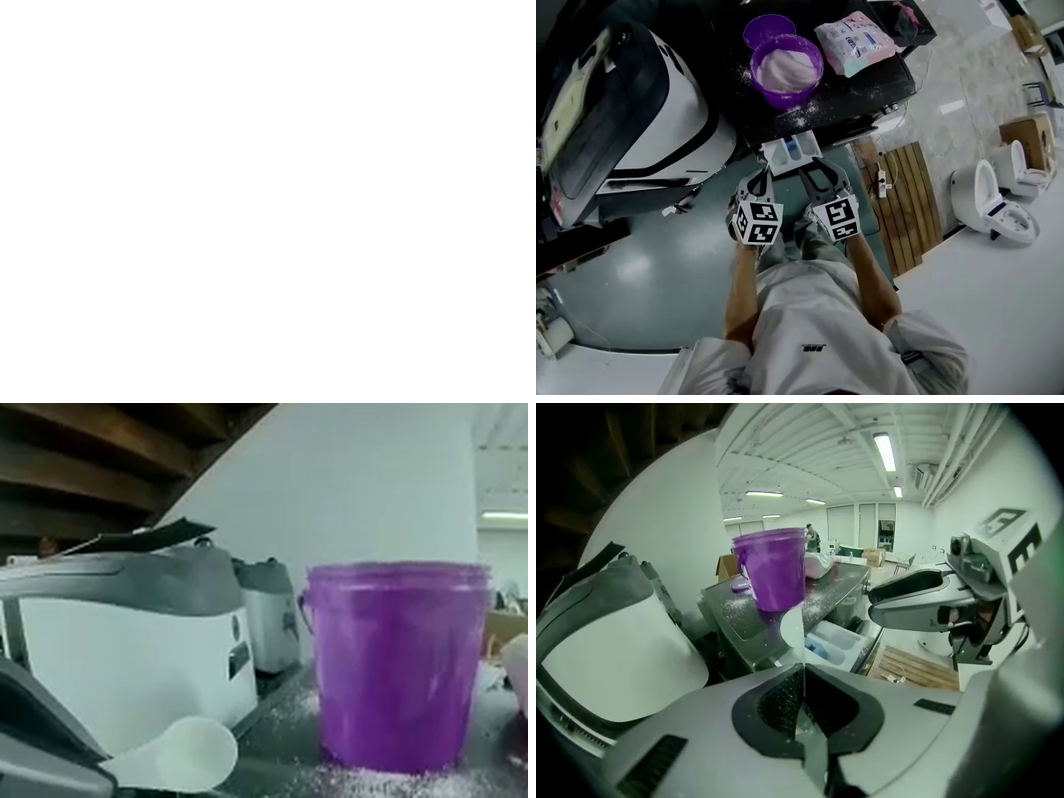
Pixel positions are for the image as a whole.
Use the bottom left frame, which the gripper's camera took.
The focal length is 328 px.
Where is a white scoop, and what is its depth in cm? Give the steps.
Pixel: (171, 750)
Edge pixels: (137, 788), (232, 734)
Size in the image = √((232 - 137)² + (788 - 734)²) = 109 px
Real size ≈ 6.2 cm
Distance from the camera = focal length · real size / size in the image = 328 · 6.2 / 109 = 18.7 cm
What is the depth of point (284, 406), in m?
1.425
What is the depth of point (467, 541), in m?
1.388
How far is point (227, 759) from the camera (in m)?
0.191
